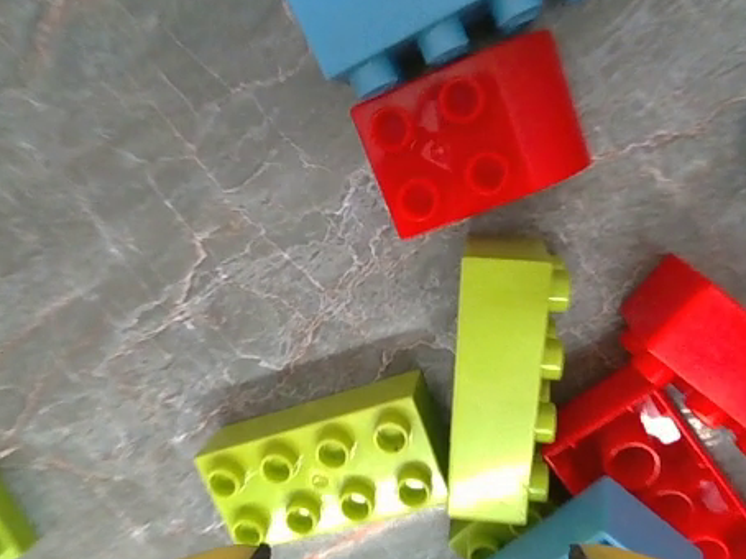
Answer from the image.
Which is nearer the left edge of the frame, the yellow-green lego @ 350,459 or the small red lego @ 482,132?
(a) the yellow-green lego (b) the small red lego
(a) the yellow-green lego
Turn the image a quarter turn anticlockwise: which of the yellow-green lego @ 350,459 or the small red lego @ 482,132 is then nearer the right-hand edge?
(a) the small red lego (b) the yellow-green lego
(b) the yellow-green lego
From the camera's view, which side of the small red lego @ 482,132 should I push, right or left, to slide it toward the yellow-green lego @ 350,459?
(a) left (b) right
(b) right
